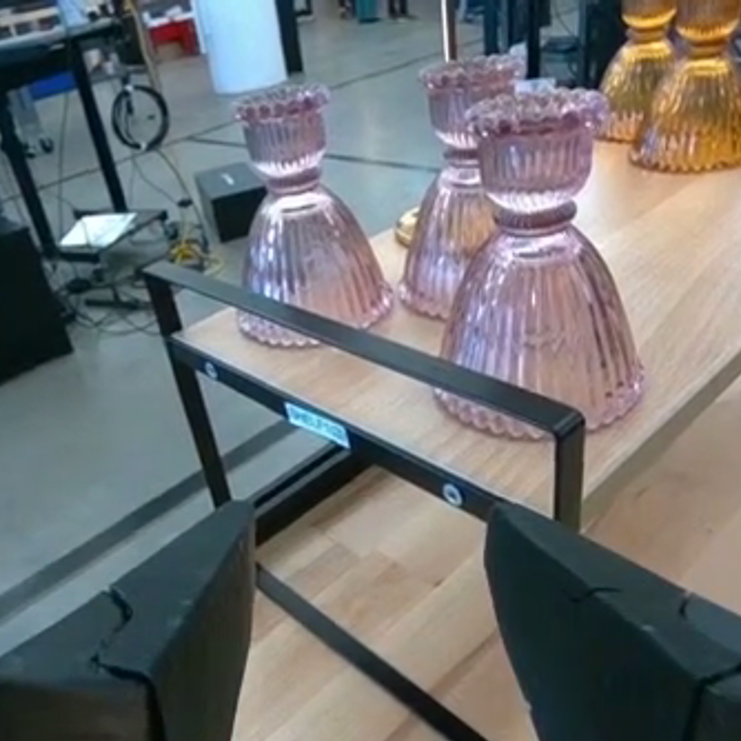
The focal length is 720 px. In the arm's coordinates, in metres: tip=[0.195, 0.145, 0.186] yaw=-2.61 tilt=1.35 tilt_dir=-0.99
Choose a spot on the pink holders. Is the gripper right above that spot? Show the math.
Pink holders: at (535, 291)
Spot straight below the gripper: below the picture
Error right in the picture ≈ 0.056 m
Error up in the picture ≈ 0.126 m
Picture right, in the arm's axes = (cos(yaw), sin(yaw)) = (cos(-2.61), sin(-2.61)) = (-0.862, -0.507)
Picture up, in the arm's axes = (-sin(yaw), cos(yaw)) = (0.507, -0.862)
Move = error right × picture right + error up × picture up = 0.056 × (-0.862, -0.507) + 0.126 × (0.507, -0.862) = (0.016, -0.137) m
New position = tip + move = (0.195, 0.145) + (0.016, -0.137) = (0.211, 0.008) m
Length of the move = √(0.016² + (-0.137)²) = 0.138 m
Lined up (within 0.02 m)? 0.138 ≥ 0.02, so no
